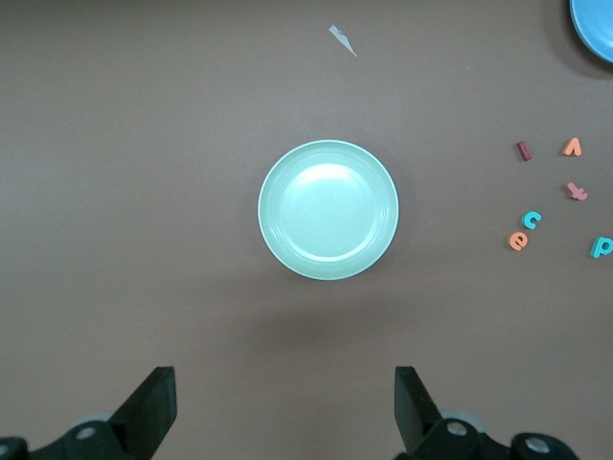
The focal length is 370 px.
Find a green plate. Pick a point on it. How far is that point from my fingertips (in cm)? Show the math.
Where the fingertips would meet: at (286, 374), depth ≈ 16.4 cm
Green plate: at (329, 198), depth ≈ 53.7 cm
Forward = object depth − fingertip depth = 53.7 − 16.4 = 37.3 cm
Right of the fingertips ≈ 3.9 cm
Down from the fingertips ≈ -11.3 cm
Total distance = √(forward² + right² + down²) = √(37.3² + 3.9² + (-11.3)²) = 39.2 cm
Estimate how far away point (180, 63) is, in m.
0.53
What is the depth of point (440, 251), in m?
0.55
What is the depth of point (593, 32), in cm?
50.1
